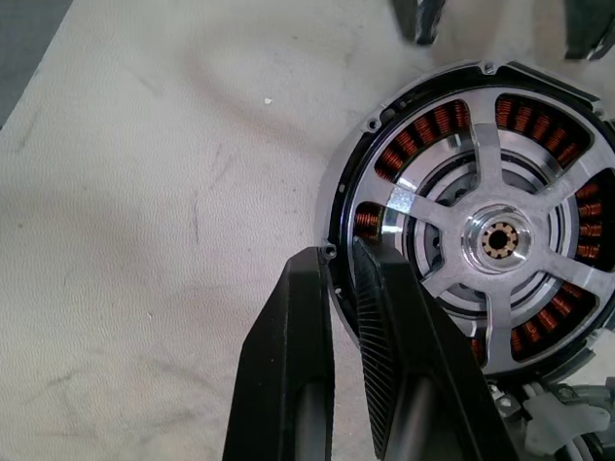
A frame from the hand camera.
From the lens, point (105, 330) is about 14 cm away.
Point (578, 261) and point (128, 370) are 16 cm apart.
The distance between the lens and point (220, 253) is 14 cm.
